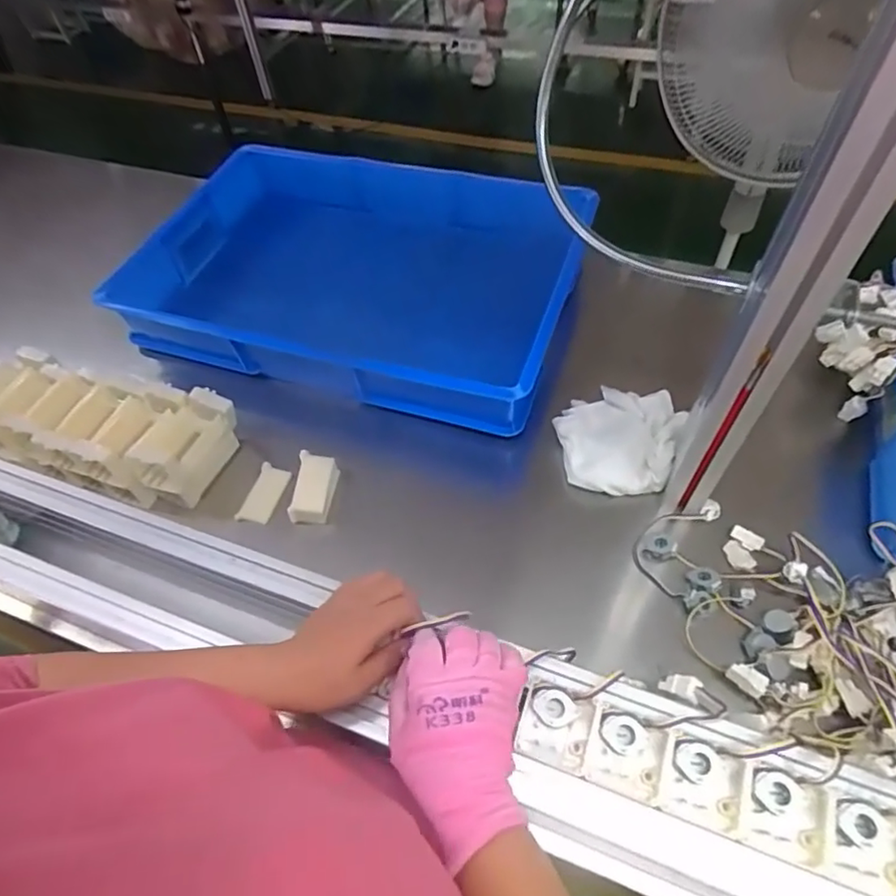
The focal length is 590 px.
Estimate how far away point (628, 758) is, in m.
0.40
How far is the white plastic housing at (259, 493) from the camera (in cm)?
68.8
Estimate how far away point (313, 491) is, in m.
0.66
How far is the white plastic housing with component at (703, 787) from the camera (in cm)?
39.2
